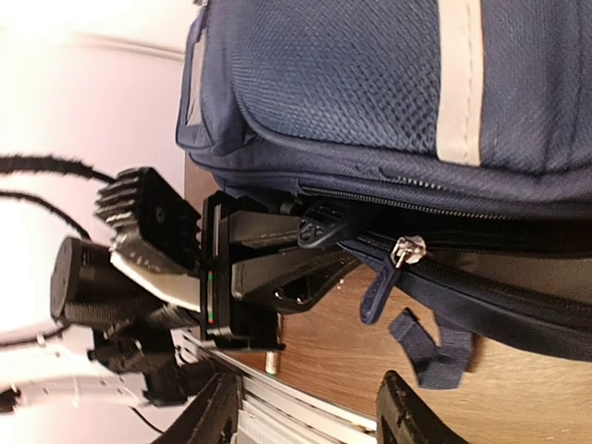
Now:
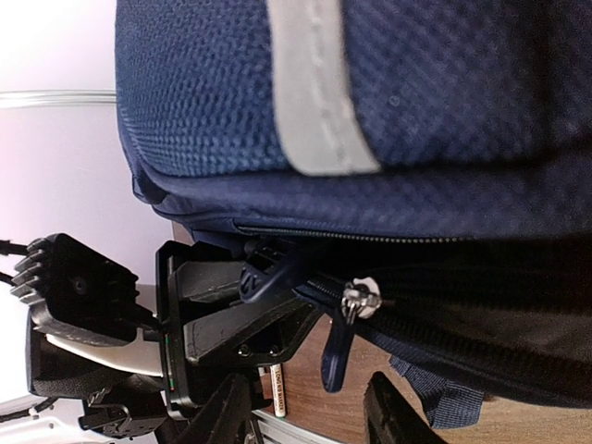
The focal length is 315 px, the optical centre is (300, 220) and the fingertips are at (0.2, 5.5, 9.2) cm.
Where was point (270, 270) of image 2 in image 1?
[333, 223]
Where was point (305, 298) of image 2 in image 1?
[350, 251]
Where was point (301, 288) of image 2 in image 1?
[347, 243]
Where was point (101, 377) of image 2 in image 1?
[134, 307]
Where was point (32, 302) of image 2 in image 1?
[120, 223]
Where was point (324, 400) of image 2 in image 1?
[318, 360]
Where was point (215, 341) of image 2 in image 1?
[262, 280]
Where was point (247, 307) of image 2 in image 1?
[297, 254]
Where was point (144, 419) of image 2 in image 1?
[154, 355]
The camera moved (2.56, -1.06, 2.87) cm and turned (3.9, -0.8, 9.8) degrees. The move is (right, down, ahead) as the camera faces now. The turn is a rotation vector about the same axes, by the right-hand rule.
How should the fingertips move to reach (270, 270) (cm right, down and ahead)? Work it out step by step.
Same point in image 1: (333, 223)
Lens distortion: small
Corrected for the turn = (333, 223) rotated by (-3.9, 0.8, -9.8) degrees = (339, 238)
Disparity in x = 339 - 270 = 69 px
Pixels from centre = 339 - 300 = 39 px
Depth = (focal length * move right - pixels from centre * move ahead) / disparity = (315 * 2.56 - 39 * 2.87) / 69 = (806.4 - 111.93) / 69 = 694.47 / 69 = 10.1 cm
Right of the camera = (x - centre x) * depth / focal length = (270 - 300) * 10.1 / 315 = -1.0 cm
Down from the camera = (y - centre y) * depth / focal length = (270 - 220) * 10.1 / 315 = 1.6 cm
From the fingertips = (right, down, depth) - fingertips = (-1.0, 1.6, 10.1) - (0.2, 5.5, 9.2) = (-1.2, -3.9, 0.9) cm
Between the fingers? no
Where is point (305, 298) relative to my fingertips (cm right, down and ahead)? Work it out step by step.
Same point in image 1: (350, 251)
Lens distortion: small
Corrected for the turn = (350, 251) rotated by (-3.9, 0.8, -9.8) degrees = (361, 263)
Disparity in x = 361 - 305 = 56 px
Pixels from centre = 361 - 300 = 61 px
Depth = (focal length * move right - pixels from centre * move ahead) / disparity = (315 * 2.56 - 61 * 2.87) / 56 = (806.4 - 175.07) / 56 = 631.33 / 56 = 11.3 cm
Right of the camera = (x - centre x) * depth / focal length = (305 - 300) * 11.3 / 315 = 0.2 cm
Down from the camera = (y - centre y) * depth / focal length = (298 - 220) * 11.3 / 315 = 2.8 cm
From the fingertips = (right, down, depth) - fingertips = (0.2, 2.8, 11.3) - (0.2, 5.5, 9.2) = (0.0, -2.7, 2.1) cm
Between the fingers? no
